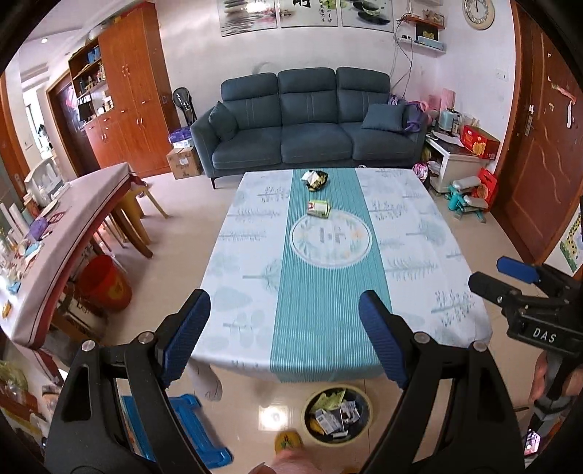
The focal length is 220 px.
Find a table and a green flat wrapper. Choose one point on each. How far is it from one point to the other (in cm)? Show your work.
Table: pixel (419, 263), depth ≈ 56.1 cm
Green flat wrapper: pixel (319, 208), depth ≈ 73.7 cm
Offset in the image plane ≈ 32.1 cm
Depth offset = 73.7 − 56.1 = 17.6 cm
Distance = √(offset in the image plane² + depth offset²) = √(32.1² + 17.6²) = 36.6 cm
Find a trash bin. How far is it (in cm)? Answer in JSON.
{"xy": [337, 416], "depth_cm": 70.6}
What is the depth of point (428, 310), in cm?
44.7
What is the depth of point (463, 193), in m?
1.79
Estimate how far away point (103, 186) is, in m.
1.04
